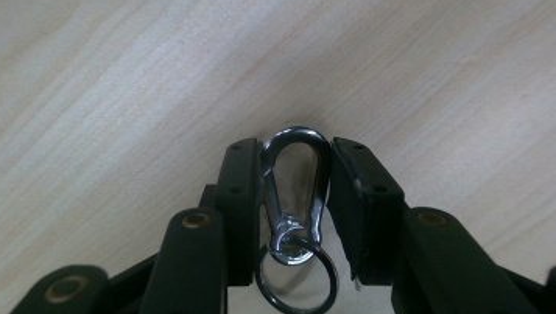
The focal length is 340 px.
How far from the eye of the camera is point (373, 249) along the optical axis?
0.240 feet

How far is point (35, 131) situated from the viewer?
0.340 ft

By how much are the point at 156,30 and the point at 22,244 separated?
0.283 feet

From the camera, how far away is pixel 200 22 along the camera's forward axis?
0.10m

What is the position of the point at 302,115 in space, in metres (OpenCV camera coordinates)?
(0.008, -0.014, 0.111)

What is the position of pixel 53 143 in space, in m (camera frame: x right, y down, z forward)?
(-0.072, -0.004, 0.105)

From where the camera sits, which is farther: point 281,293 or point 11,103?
point 281,293

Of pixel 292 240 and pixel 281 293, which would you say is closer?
pixel 292 240

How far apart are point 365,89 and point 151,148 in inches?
2.84

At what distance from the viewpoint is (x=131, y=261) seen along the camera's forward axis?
0.386 feet

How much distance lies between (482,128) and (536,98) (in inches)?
0.80

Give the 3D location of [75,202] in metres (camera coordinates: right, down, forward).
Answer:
(-0.068, 0.015, 0.111)

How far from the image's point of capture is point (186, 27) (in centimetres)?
10.1

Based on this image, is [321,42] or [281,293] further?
[281,293]

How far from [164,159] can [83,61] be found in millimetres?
39

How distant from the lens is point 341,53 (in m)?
0.11

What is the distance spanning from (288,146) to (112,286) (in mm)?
59

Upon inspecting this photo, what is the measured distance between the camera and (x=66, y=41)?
0.10 meters

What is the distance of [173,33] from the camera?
0.10 metres

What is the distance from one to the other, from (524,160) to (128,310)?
0.13 m

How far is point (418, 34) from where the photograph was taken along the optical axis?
4.24 inches
